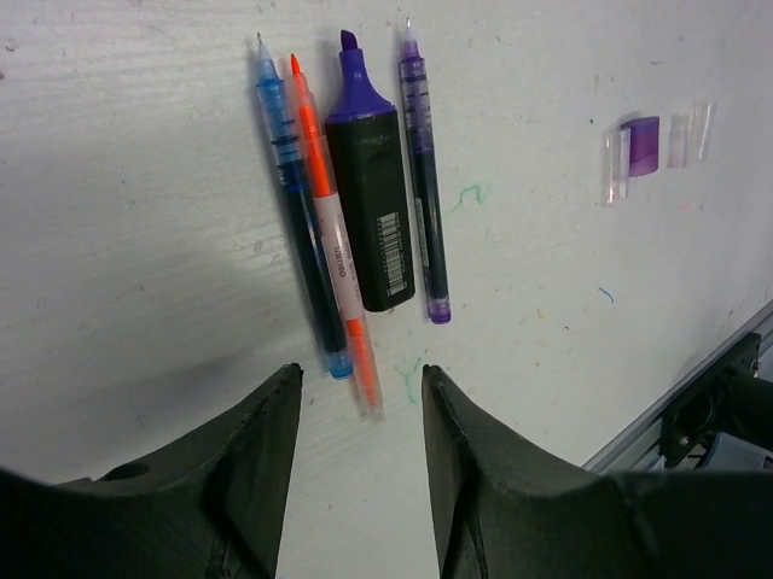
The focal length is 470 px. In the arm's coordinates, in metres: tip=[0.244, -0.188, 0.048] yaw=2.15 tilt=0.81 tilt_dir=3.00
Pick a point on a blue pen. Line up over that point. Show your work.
Blue pen: pixel (296, 205)
Where the gripper would land: (307, 331)
Offset right in the picture: about -0.006 m
Offset up in the picture: about 0.048 m
Picture right, in the arm's axes = (cos(yaw), sin(yaw)) = (cos(2.15), sin(2.15)) = (-0.547, 0.837)
Picture up, in the arm's axes = (-sin(yaw), cos(yaw)) = (-0.837, -0.547)
Move = offset right * picture right + offset up * picture up = -0.006 * (-0.547, 0.837) + 0.048 * (-0.837, -0.547) = (-0.037, -0.031) m
Goal = tip + move = (0.244, -0.188) + (-0.037, -0.031) = (0.207, -0.219) m
Distance to move = sqrt((-0.037)^2 + (-0.031)^2) = 0.048 m
Lined up already (within 0.02 m)? 0.048 >= 0.02, so no
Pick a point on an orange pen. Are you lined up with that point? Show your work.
Orange pen: pixel (329, 229)
Where the gripper would land: (307, 331)
Offset right in the picture: about 0.005 m
Offset up in the picture: about 0.039 m
Picture right, in the arm's axes = (cos(yaw), sin(yaw)) = (cos(2.15), sin(2.15)) = (-0.547, 0.837)
Picture up, in the arm's axes = (-sin(yaw), cos(yaw)) = (-0.837, -0.547)
Move = offset right * picture right + offset up * picture up = 0.005 * (-0.547, 0.837) + 0.039 * (-0.837, -0.547) = (-0.035, -0.017) m
Goal = tip + move = (0.244, -0.188) + (-0.035, -0.017) = (0.209, -0.205) m
Distance to move = sqrt((-0.035)^2 + (-0.017)^2) = 0.039 m
Lined up (within 0.02 m)? 0.039 >= 0.02, so no
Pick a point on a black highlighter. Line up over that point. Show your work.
Black highlighter: pixel (372, 205)
Where the gripper would land: (307, 331)
Offset right in the picture: about 0.020 m
Offset up in the picture: about 0.048 m
Picture right, in the arm's axes = (cos(yaw), sin(yaw)) = (cos(2.15), sin(2.15)) = (-0.547, 0.837)
Picture up, in the arm's axes = (-sin(yaw), cos(yaw)) = (-0.837, -0.547)
Move = offset right * picture right + offset up * picture up = 0.020 * (-0.547, 0.837) + 0.048 * (-0.837, -0.547) = (-0.051, -0.010) m
Goal = tip + move = (0.244, -0.188) + (-0.051, -0.010) = (0.193, -0.198) m
Distance to move = sqrt((-0.051)^2 + (-0.010)^2) = 0.052 m
Lined up already (within 0.02 m)? 0.052 >= 0.02, so no
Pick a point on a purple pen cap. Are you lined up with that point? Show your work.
Purple pen cap: pixel (643, 145)
Where the gripper would land: (307, 331)
Offset right in the picture: about 0.214 m
Offset up in the picture: about 0.075 m
Picture right, in the arm's axes = (cos(yaw), sin(yaw)) = (cos(2.15), sin(2.15)) = (-0.547, 0.837)
Picture up, in the arm's axes = (-sin(yaw), cos(yaw)) = (-0.837, -0.547)
Move = offset right * picture right + offset up * picture up = 0.214 * (-0.547, 0.837) + 0.075 * (-0.837, -0.547) = (-0.180, 0.138) m
Goal = tip + move = (0.244, -0.188) + (-0.180, 0.138) = (0.064, -0.050) m
Distance to move = sqrt((-0.180)^2 + 0.138^2) = 0.227 m
Lined up (within 0.02 m)? 0.227 >= 0.02, so no
